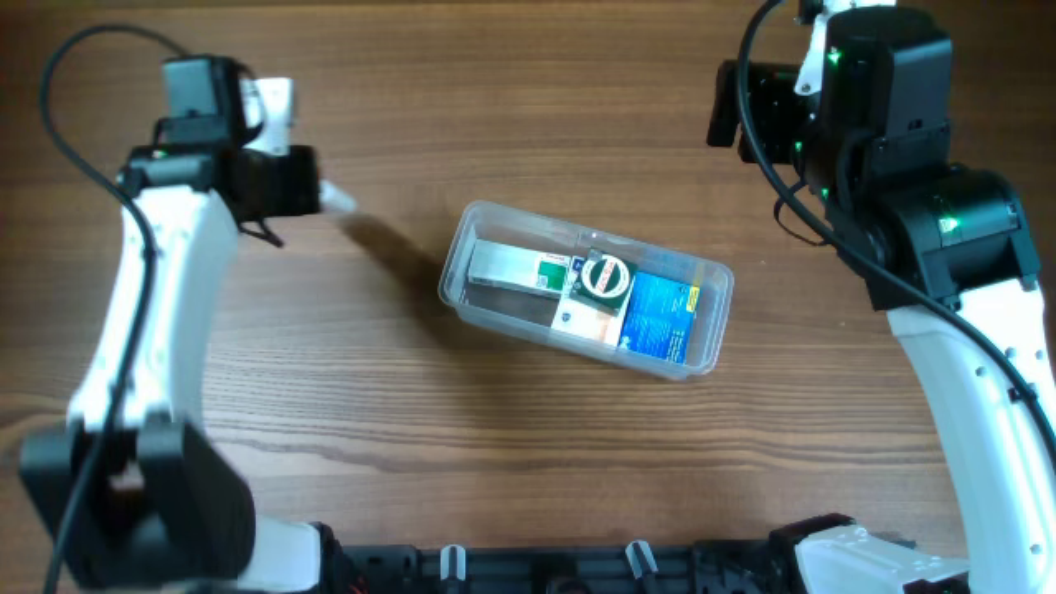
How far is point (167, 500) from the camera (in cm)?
42.1
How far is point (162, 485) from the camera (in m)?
0.416
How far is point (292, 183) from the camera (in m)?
0.715
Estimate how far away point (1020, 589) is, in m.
0.382
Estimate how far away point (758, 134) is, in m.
0.550
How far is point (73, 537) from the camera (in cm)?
42.8
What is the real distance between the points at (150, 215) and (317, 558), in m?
0.344
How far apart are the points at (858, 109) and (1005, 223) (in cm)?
9.9
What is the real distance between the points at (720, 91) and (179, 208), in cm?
39.0
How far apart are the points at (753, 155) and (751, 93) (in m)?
0.046
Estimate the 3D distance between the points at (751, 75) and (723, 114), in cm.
3.4
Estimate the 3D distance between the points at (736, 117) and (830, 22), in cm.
13.2
